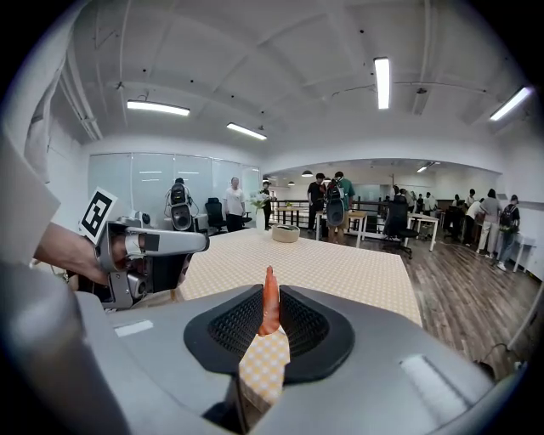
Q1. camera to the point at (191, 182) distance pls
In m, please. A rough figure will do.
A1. 3.07 m

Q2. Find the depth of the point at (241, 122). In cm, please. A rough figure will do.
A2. 336 cm

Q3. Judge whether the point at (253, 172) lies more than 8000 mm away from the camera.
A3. no

